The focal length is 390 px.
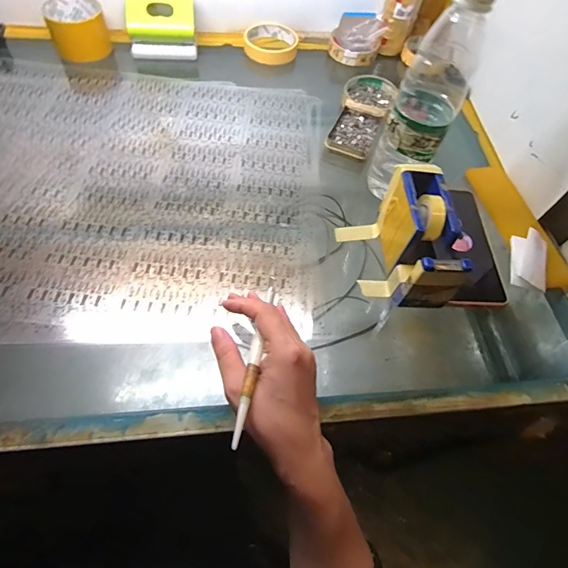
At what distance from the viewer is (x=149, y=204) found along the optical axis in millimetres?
453

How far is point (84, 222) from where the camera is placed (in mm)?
431

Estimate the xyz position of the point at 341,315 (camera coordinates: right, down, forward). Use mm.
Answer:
(89, 48, 597)

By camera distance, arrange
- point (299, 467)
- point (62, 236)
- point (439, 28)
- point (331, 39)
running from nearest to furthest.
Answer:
point (299, 467), point (439, 28), point (62, 236), point (331, 39)

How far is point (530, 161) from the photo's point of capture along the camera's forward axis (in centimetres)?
49.3

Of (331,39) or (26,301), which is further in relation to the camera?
(331,39)

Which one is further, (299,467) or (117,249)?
(117,249)

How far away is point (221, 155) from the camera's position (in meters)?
0.507

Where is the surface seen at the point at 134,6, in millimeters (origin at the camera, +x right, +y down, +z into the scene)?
(-227, -422, 589)

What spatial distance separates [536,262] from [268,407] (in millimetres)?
344

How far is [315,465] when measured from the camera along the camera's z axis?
0.938 ft

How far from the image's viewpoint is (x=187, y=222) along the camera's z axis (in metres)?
0.443

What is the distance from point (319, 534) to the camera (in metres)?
0.282

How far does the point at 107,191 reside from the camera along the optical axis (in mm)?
459

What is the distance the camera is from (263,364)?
0.976ft

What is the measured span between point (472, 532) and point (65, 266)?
103.2 cm

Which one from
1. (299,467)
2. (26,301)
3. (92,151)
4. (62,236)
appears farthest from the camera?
(92,151)

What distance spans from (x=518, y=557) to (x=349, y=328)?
660mm

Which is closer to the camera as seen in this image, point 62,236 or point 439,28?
point 439,28

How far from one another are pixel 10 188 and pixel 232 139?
10.68 inches

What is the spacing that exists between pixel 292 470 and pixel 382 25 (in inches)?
27.15

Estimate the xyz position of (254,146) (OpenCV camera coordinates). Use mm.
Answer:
(-40, -186, 523)

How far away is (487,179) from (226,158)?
35.3 centimetres
